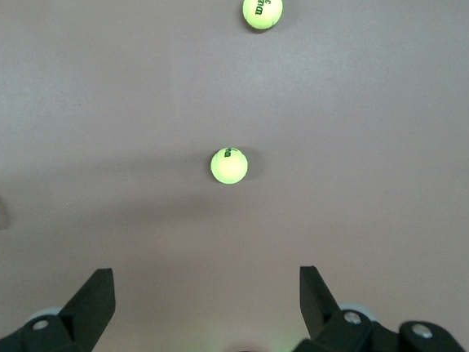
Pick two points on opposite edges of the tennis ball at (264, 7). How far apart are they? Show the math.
Real span: about 6.7 cm
Edge pixels: (242, 7), (282, 7)
Span in pixels = 282 - 242 = 40 px
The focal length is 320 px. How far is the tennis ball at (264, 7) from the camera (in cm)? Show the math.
Depth = focal length * real span / span in pixels = 320 * 6.7 / 40 = 53.6 cm
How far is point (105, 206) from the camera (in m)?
0.65
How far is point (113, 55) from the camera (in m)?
0.60
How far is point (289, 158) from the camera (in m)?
0.62
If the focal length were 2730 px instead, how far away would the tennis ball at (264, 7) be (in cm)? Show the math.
Depth = focal length * real span / span in pixels = 2730 * 6.7 / 40 = 457.3 cm
